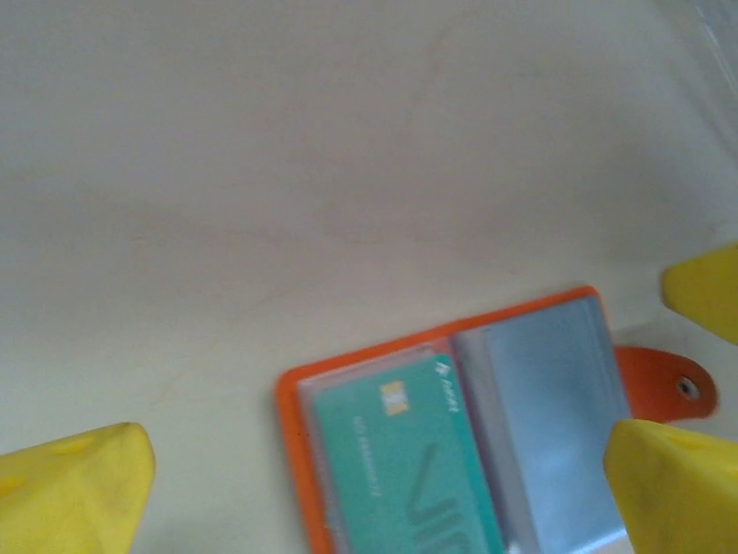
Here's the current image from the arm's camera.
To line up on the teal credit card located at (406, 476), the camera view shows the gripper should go down.
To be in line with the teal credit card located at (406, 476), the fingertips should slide 1 centimeter to the right.
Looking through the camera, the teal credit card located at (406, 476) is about 16 centimeters away.
